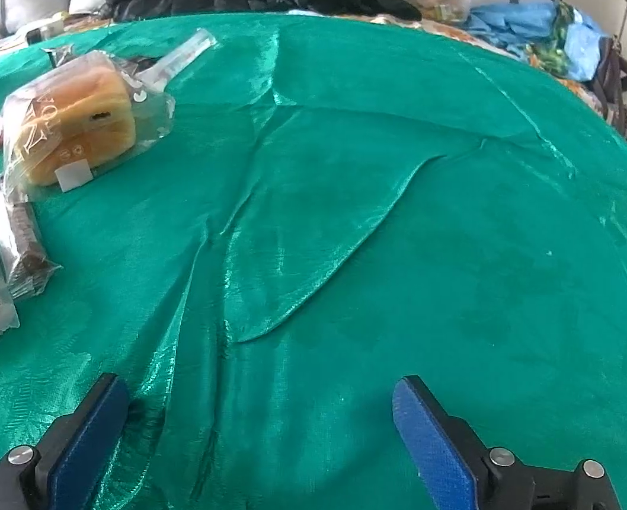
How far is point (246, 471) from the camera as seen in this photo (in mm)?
96

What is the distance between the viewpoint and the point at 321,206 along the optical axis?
0.176 metres

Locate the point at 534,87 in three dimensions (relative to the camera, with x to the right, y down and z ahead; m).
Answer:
(0.315, -0.231, 0.399)

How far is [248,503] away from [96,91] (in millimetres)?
202

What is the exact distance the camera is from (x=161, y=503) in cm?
8.5

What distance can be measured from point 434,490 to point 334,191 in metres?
0.143

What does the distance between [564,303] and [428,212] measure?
0.289 feet

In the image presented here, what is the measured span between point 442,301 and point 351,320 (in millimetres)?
42

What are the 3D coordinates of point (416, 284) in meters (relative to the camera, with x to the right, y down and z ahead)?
(0.044, 0.012, 0.151)

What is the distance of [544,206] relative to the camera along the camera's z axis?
0.675ft

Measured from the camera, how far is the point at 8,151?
0.423 ft

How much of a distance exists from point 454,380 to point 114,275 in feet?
0.469

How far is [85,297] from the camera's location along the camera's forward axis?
0.128 m

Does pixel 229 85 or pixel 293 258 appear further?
pixel 229 85

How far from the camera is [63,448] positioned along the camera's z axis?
0.198 ft

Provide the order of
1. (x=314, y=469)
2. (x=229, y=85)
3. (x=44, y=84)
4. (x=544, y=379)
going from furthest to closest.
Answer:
(x=229, y=85) > (x=44, y=84) > (x=544, y=379) > (x=314, y=469)

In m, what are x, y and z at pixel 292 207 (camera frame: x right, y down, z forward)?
(-0.010, -0.023, 0.174)

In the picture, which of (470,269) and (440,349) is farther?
(470,269)

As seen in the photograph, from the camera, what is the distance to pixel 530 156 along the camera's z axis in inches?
9.80

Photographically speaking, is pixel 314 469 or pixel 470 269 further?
pixel 470 269

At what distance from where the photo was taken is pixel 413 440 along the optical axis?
0.094 metres

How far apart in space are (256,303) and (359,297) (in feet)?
0.134

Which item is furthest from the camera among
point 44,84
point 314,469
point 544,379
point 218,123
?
point 218,123
